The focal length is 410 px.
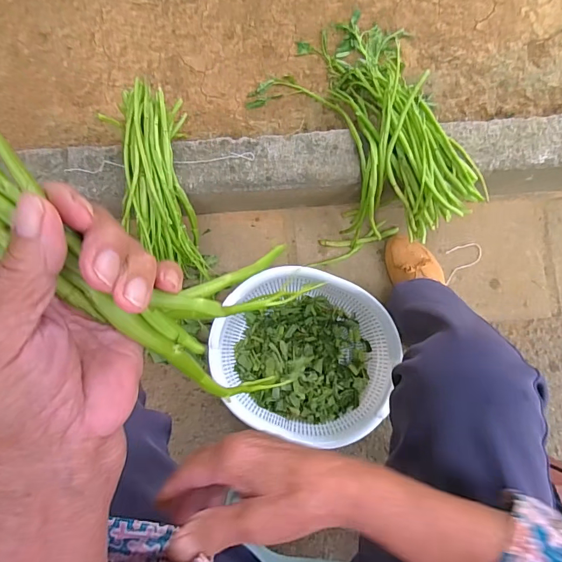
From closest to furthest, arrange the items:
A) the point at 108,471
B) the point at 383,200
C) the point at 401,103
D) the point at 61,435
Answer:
the point at 61,435, the point at 108,471, the point at 401,103, the point at 383,200

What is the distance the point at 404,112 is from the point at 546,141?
0.259 m

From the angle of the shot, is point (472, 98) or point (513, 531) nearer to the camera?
point (513, 531)

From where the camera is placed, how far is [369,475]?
25.8 cm

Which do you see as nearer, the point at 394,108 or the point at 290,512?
the point at 290,512

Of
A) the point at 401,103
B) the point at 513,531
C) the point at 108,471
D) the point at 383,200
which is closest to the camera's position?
the point at 108,471

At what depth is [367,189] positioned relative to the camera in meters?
0.693

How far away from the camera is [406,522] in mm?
246

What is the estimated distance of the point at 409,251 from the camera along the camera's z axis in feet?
2.539

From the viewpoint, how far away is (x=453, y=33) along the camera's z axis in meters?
0.804

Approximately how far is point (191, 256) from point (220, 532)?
518 mm

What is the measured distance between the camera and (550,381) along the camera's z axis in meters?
0.771

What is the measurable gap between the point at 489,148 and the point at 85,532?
75.1 centimetres

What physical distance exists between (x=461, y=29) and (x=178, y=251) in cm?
70.0

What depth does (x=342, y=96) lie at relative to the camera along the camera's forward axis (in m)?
0.751

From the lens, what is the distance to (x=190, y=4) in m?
0.829

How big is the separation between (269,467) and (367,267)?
1.961 feet

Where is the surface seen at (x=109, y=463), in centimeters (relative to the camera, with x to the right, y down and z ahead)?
(-8.5, 9.1, 20.2)

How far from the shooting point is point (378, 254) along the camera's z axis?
0.809 metres

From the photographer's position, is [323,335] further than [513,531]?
Yes

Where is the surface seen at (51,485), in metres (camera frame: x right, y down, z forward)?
(-0.100, 0.089, 0.178)

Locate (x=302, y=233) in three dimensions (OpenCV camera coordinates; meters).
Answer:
(0.043, -0.096, 0.828)

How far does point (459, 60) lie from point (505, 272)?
42.4 centimetres
